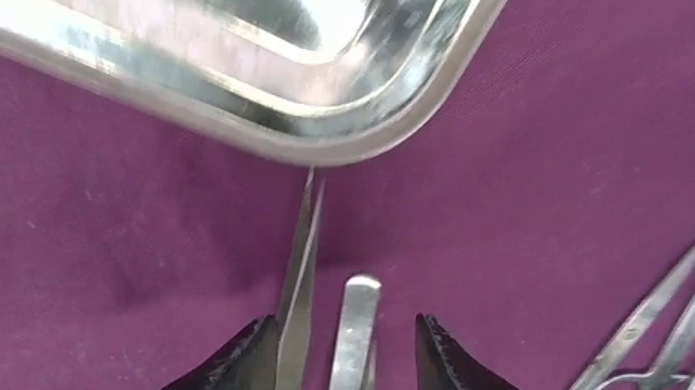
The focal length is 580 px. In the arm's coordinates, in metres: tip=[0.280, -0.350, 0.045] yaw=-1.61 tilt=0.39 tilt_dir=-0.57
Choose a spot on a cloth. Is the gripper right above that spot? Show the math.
Cloth: pixel (73, 238)
Where the gripper would land: (332, 268)
Gap right in the picture ≈ -0.067 m
Gap up in the picture ≈ 0.018 m
Picture right, in the arm's axes = (cos(yaw), sin(yaw)) = (cos(-1.61), sin(-1.61)) = (-0.039, -0.999)
Picture up, in the arm's axes = (-sin(yaw), cos(yaw)) = (0.999, -0.039)
Move = gap right · picture right + gap up · picture up = -0.067 · (-0.039, -0.999) + 0.018 · (0.999, -0.039) = (0.021, 0.066) m
Goal = tip + move = (0.280, -0.350) + (0.021, 0.066) = (0.301, -0.284) m
Length of the move = √(0.021² + 0.066²) = 0.069 m
Lined up (within 0.02 m)? 0.069 ≥ 0.02, so no
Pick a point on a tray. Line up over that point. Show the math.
Tray: pixel (266, 0)
Where the gripper would land: (332, 268)
Gap right in the picture ≈ -0.013 m
Gap up in the picture ≈ 0.076 m
Picture right, in the arm's axes = (cos(yaw), sin(yaw)) = (cos(-1.61), sin(-1.61)) = (-0.039, -0.999)
Picture up, in the arm's axes = (-sin(yaw), cos(yaw)) = (0.999, -0.039)
Move = gap right · picture right + gap up · picture up = -0.013 · (-0.039, -0.999) + 0.076 · (0.999, -0.039) = (0.076, 0.010) m
Goal = tip + move = (0.280, -0.350) + (0.076, 0.010) = (0.356, -0.340) m
Length of the move = √(0.076² + 0.010²) = 0.077 m
Already lined up (within 0.02 m)? 0.077 ≥ 0.02, so no
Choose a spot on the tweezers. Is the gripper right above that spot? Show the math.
Tweezers: pixel (348, 386)
Where the gripper would land: (332, 268)
Gap right in the picture ≈ 0.004 m
Gap up in the picture ≈ -0.045 m
Picture right, in the arm's axes = (cos(yaw), sin(yaw)) = (cos(-1.61), sin(-1.61)) = (-0.039, -0.999)
Picture up, in the arm's axes = (-sin(yaw), cos(yaw)) = (0.999, -0.039)
Move = gap right · picture right + gap up · picture up = 0.004 · (-0.039, -0.999) + (-0.045) · (0.999, -0.039) = (-0.045, -0.002) m
Goal = tip + move = (0.280, -0.350) + (-0.045, -0.002) = (0.235, -0.352) m
Length of the move = √((-0.045)² + (-0.002)²) = 0.045 m
Lined up (within 0.02 m)? 0.045 ≥ 0.02, so no
